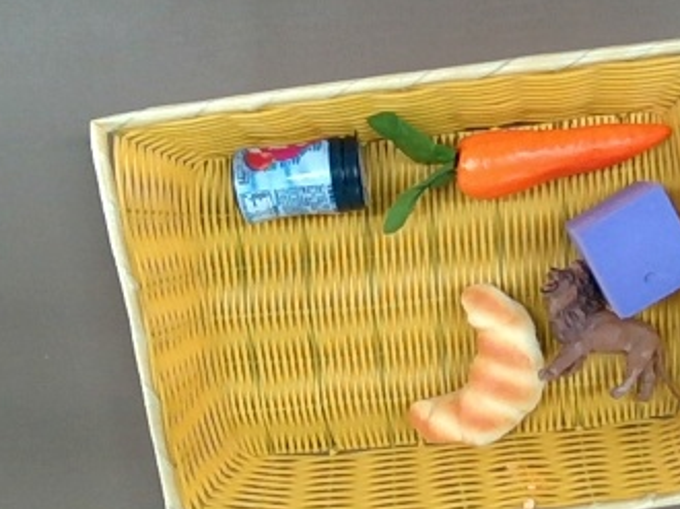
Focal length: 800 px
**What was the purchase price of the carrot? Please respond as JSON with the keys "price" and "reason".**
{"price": null, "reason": "The price cannot be determined from the photo."}

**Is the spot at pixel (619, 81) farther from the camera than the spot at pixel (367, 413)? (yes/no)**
no

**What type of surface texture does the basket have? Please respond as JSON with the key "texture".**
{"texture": "woven"}

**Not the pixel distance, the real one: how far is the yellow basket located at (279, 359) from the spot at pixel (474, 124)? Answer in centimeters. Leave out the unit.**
21.2

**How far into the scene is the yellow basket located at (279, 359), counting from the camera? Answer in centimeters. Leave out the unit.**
57.2

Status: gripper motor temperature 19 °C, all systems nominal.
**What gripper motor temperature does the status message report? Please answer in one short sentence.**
The reported gripper motor temperature is 19 °C.

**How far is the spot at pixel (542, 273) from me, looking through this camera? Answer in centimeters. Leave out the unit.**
53.1

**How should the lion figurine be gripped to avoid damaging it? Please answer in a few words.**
Gently by the body, avoiding the thin legs and tail.

